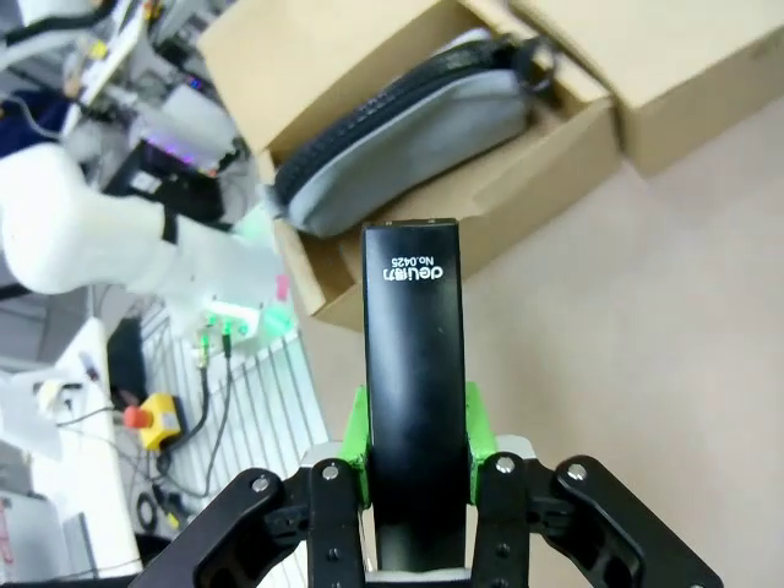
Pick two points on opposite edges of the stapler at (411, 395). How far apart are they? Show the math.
Real size ≈ 2.6 cm
Opposite edges: (369, 397), (465, 393)
Apparent size = √((465 − 369)² + (397 − 393)²) = 96 px
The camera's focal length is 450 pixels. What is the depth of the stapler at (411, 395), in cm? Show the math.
Distance = focal length × real size ÷ apparent size = 450 × 2.6 ÷ 96 = 12.2 cm
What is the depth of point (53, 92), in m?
1.593
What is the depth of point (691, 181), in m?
0.266
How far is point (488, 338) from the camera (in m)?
0.326
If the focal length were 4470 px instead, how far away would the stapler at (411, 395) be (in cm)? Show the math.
Distance = focal length × real size ÷ apparent size = 4470 × 2.6 ÷ 96 = 121.1 cm
